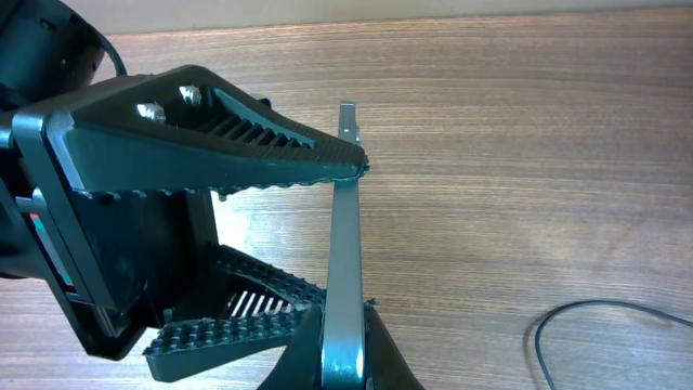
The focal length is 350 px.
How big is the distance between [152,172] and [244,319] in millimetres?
78

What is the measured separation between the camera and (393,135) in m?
0.438

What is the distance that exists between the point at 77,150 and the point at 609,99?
52.6 cm

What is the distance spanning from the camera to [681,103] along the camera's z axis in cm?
41.2

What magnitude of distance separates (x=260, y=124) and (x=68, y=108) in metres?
0.055

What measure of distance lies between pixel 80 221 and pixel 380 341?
0.093 meters

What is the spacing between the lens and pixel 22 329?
0.411 m

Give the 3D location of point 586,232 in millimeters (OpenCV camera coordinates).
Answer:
(264, 42, 378)

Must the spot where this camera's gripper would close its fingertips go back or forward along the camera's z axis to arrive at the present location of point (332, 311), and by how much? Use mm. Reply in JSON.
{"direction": "back", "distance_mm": 18}

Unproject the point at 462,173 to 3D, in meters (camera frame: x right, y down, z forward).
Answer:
(0.141, -0.024, 0.413)

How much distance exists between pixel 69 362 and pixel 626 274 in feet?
2.011

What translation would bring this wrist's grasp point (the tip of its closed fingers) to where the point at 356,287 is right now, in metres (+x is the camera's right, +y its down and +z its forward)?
(0.003, -0.013, -0.013)

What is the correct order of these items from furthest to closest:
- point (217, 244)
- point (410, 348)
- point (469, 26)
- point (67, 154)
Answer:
point (469, 26) > point (410, 348) > point (217, 244) > point (67, 154)

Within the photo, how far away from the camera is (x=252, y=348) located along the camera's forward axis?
0.142m

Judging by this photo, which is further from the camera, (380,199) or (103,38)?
(380,199)

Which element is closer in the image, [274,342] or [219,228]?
[274,342]

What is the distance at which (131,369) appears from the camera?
38.3cm

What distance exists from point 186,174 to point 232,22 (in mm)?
498

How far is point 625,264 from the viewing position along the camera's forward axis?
36.3cm

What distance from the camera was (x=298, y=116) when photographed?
46.2 centimetres

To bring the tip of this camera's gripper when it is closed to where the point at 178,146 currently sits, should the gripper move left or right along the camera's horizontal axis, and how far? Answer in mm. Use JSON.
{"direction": "left", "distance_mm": 45}

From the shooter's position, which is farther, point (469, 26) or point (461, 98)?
point (469, 26)

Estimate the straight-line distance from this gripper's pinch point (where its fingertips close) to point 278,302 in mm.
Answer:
82

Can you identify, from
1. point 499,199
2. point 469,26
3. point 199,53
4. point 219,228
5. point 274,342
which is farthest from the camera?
point 199,53

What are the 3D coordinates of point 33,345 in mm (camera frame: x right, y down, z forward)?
(-360, 175, 404)

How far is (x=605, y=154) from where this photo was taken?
40.2 cm

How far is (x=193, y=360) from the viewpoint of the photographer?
0.456 feet
